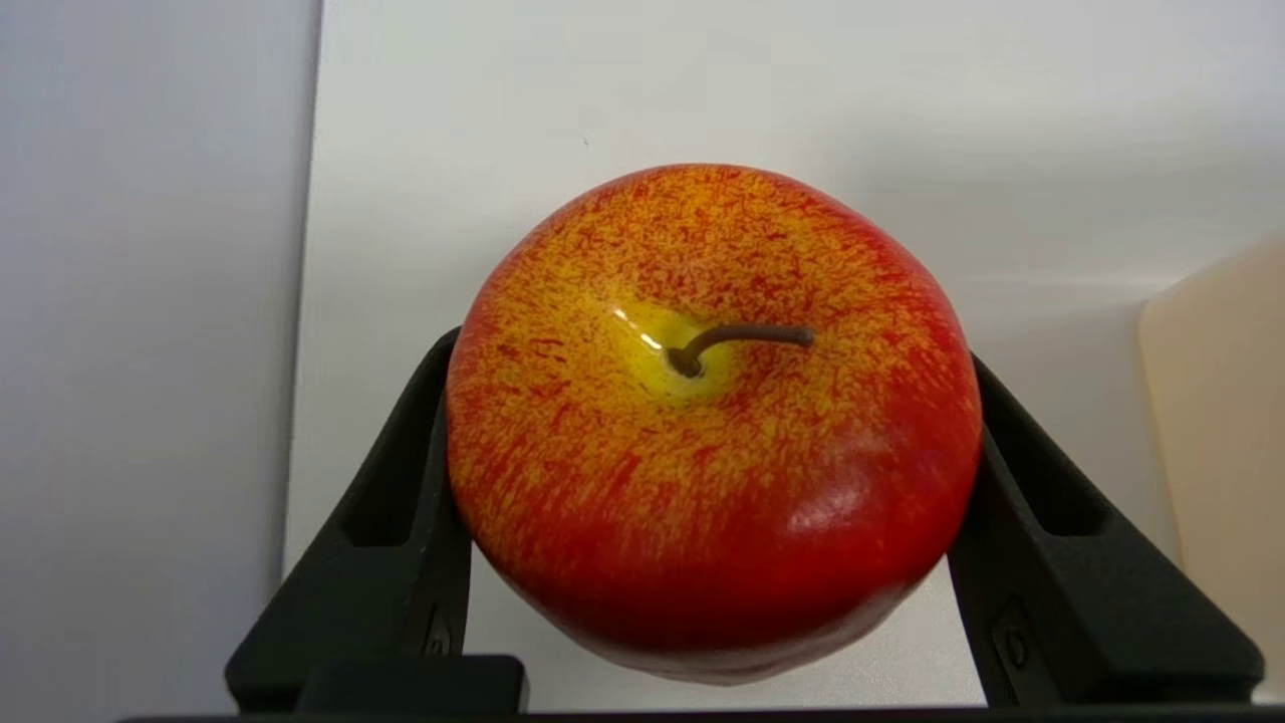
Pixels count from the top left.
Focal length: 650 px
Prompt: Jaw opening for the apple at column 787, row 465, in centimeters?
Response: 6.6

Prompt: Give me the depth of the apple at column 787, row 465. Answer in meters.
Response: 0.069

